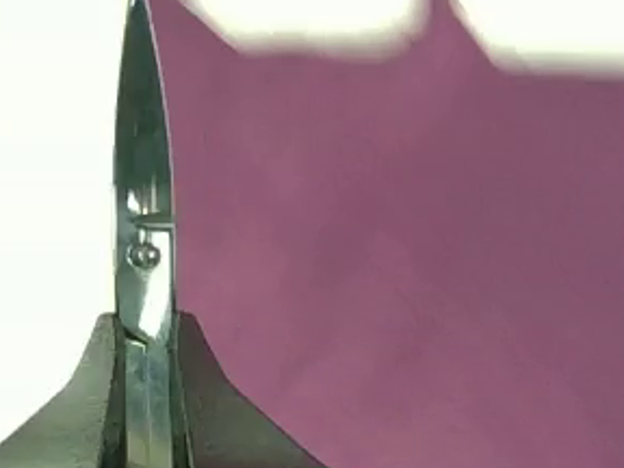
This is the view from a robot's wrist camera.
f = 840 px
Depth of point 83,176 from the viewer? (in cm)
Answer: Roughly 22.8 cm.
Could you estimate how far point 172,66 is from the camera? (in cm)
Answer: The camera is 21.7 cm from point 172,66.
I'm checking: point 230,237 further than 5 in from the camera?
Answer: yes
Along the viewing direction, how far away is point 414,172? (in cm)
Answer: Roughly 22.5 cm from the viewpoint.
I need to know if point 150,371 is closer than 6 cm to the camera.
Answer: no
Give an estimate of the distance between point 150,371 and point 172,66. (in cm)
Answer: Estimated: 11.7 cm.
